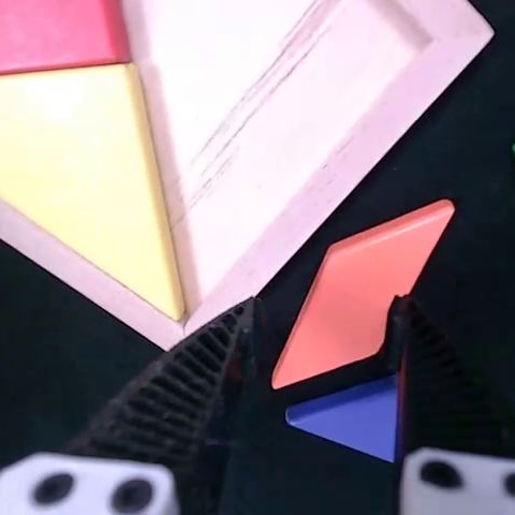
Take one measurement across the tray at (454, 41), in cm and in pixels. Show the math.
Physical span ≈ 6.9 cm
Edge pixels: (125, 21), (327, 215)
Apparent span = √((327 - 125)² + (215 - 21)²) = 280 px
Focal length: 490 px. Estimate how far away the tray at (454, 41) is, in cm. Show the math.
Distance from the camera = focal length × physical span / apparent span = 490 × 6.9 / 280 = 12.1 cm
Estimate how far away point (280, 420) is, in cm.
16.3
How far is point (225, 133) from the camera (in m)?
0.129
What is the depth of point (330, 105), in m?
0.126
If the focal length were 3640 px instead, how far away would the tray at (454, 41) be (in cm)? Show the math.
Distance from the camera = focal length × physical span / apparent span = 3640 × 6.9 / 280 = 89.7 cm
